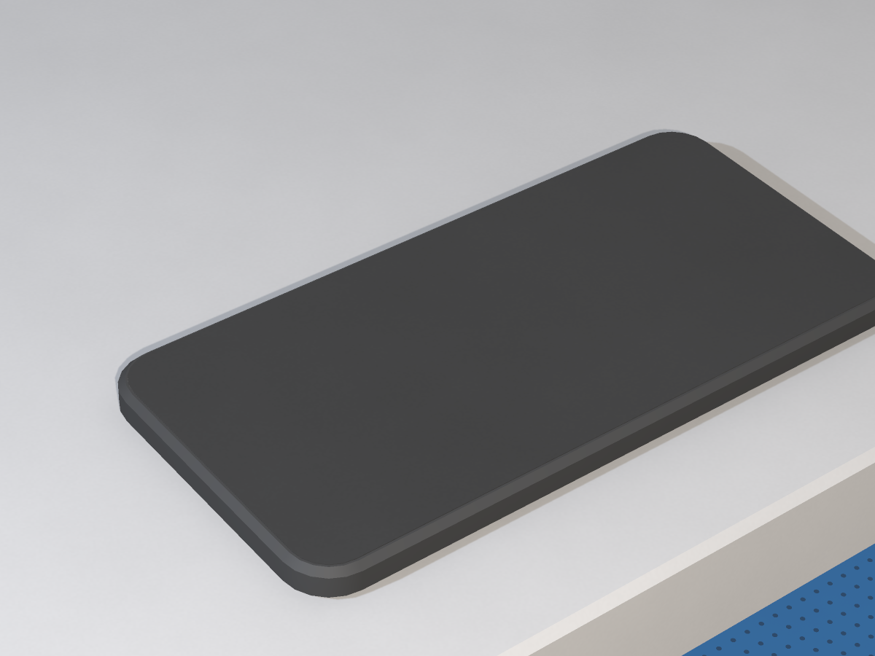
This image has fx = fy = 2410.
> Determine the additional camera distance of the spot at (270,98) over the spot at (744,519).
Something like 11 centimeters.
> How far is the phone at (494,358) from me, looking through this camera?
The phone at (494,358) sits about 49 centimeters away.
> How far is the spot at (648,140) from the phone at (494,358)?
roughly 9 centimeters
> Report the depth value at the spot at (648,140).
It's 56 centimeters away.
> From where the camera stands, is the spot at (389,135) or the spot at (760,586) closer?
The closer one is the spot at (760,586).
> The spot at (760,586) from the spot at (389,135), distance?
They're about 15 centimeters apart.
> What distance separates the spot at (639,349) from the camera?
Estimated at 50 centimeters.
